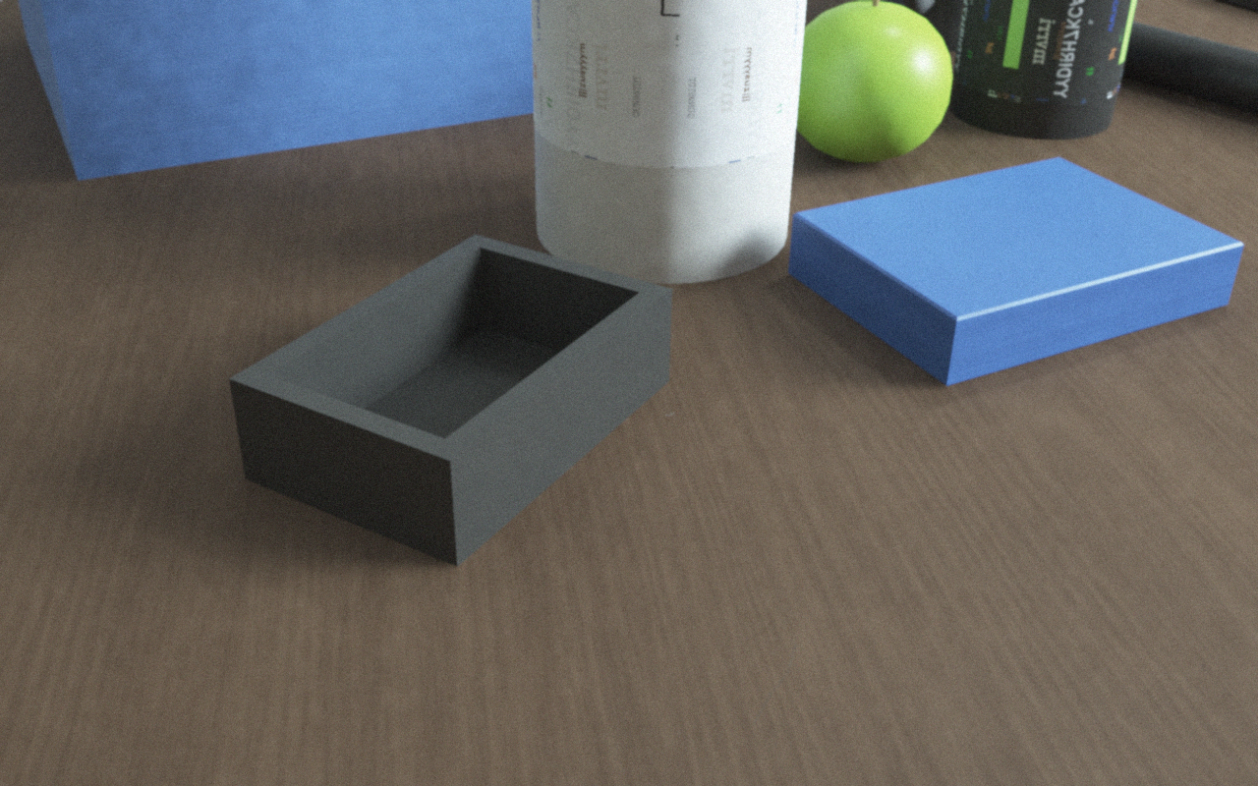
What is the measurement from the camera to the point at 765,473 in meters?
0.346

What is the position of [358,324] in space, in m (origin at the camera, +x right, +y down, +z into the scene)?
(-0.071, -0.018, 0.352)

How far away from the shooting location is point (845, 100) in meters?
0.498

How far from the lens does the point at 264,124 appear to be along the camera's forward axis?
0.527 metres

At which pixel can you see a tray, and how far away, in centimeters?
(444, 378), 37.8 centimeters

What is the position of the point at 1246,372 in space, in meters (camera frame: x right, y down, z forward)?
(0.180, -0.006, 0.393)

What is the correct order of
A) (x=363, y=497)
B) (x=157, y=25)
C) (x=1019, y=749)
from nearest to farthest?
(x=1019, y=749) < (x=363, y=497) < (x=157, y=25)

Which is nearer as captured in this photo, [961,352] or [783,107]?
[961,352]

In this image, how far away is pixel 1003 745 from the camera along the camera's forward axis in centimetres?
26.6

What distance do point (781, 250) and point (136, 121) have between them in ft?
0.810

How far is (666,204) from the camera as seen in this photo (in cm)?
42.4

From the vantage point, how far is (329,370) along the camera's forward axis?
1.138 ft

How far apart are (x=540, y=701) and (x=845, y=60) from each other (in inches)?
12.00

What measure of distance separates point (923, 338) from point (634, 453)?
9.6 cm

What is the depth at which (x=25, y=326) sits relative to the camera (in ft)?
1.336

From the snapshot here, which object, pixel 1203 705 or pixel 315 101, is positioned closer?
pixel 1203 705

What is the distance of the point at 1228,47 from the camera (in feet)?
1.921

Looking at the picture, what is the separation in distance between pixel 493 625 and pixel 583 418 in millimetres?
70
